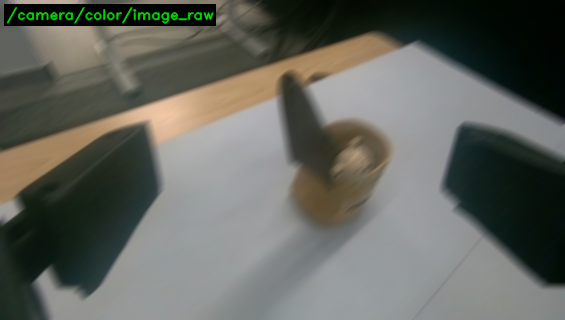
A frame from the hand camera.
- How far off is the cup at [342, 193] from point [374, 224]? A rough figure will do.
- Roughly 77 mm in a straight line.
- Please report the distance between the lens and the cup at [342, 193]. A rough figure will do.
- Its depth is about 248 mm.
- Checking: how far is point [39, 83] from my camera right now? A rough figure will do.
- Somewhere near 1297 mm.
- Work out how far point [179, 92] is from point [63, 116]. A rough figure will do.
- Around 480 mm, point to point.
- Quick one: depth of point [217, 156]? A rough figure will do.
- It's roughly 335 mm from the lens.
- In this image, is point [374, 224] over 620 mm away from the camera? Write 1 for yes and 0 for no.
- 0
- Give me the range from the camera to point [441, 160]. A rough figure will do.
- The camera is 374 mm from point [441, 160].
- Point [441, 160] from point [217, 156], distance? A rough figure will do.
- Just about 284 mm.
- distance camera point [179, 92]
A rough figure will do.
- Looks like 1381 mm.
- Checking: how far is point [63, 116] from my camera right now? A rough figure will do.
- Its depth is about 1196 mm.
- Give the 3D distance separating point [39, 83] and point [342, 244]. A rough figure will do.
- My estimate is 1600 mm.
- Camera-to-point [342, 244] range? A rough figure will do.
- Close to 281 mm.
